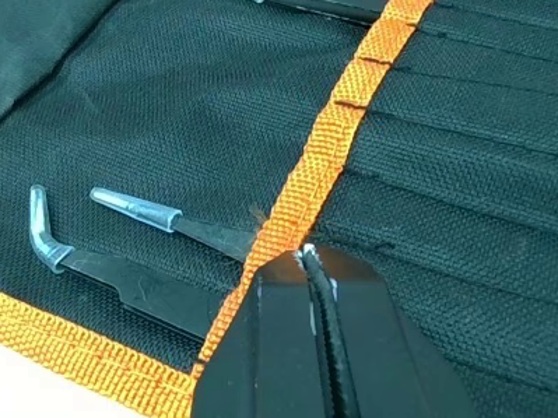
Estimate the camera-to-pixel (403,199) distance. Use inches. 4.3 inches.
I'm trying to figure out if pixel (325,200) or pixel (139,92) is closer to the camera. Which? Pixel (325,200).
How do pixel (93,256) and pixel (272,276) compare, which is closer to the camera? Pixel (272,276).
